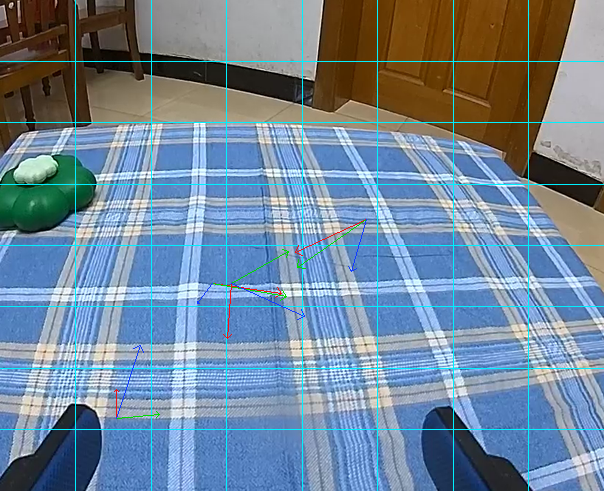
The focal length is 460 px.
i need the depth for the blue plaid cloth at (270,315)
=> About 0.27 m
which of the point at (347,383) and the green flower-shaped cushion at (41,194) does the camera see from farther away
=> The green flower-shaped cushion at (41,194)
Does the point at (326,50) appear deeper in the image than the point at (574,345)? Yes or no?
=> Yes
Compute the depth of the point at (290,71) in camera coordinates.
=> About 2.00 m
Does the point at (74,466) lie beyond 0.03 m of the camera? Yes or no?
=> Yes
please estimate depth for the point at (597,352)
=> About 0.27 m
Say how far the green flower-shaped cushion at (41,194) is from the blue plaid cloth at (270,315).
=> About 0.20 m
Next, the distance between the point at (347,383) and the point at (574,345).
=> About 0.17 m
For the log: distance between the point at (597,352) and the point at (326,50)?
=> About 1.84 m
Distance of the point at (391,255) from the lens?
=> About 0.33 m
